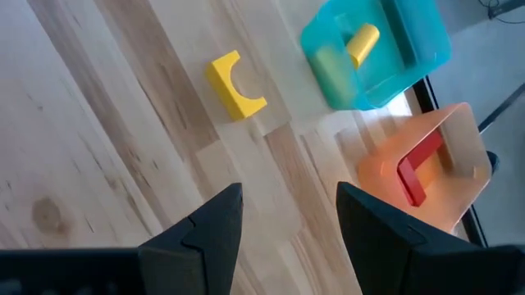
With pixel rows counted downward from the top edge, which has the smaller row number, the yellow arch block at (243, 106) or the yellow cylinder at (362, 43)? the yellow cylinder
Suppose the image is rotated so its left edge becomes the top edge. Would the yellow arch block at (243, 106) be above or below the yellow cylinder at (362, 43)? above
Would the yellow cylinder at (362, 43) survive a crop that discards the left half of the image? yes
